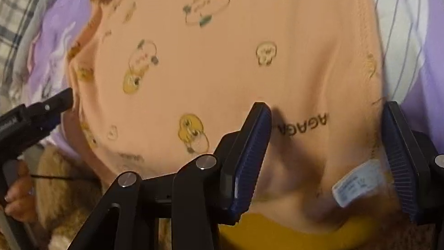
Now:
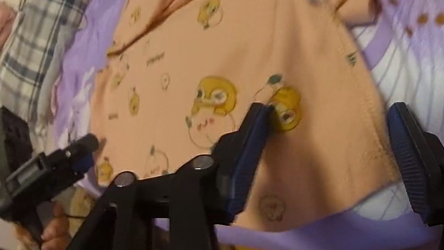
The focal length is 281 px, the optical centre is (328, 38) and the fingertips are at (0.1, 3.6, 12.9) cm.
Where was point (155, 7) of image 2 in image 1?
out of view
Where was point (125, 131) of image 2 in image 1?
[105, 80]
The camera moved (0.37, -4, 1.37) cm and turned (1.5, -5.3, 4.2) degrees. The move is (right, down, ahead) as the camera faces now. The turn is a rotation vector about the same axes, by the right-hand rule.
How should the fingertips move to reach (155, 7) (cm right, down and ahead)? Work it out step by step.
Match in image 1: out of view, so can't triangulate
Depth ≈ 25.9 cm
Right of the camera ≈ -18.6 cm
Down from the camera ≈ -3.3 cm
From the fingertips = (right, down, depth) - fingertips = (-18.6, -3.3, 25.9) - (0.1, 3.6, 12.9) = (-18.7, -6.9, 13.0) cm
Between the fingers? no
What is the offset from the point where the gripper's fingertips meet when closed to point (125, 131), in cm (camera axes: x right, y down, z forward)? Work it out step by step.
Match in image 1: (105, 80)
Lens distortion: too large to triangulate
Depth ≈ 20.1 cm
Right of the camera ≈ -19.0 cm
Down from the camera ≈ 8.7 cm
From the fingertips = (right, down, depth) - fingertips = (-19.0, 8.7, 20.1) - (0.1, 3.6, 12.9) = (-19.1, 5.1, 7.2) cm
Between the fingers? no
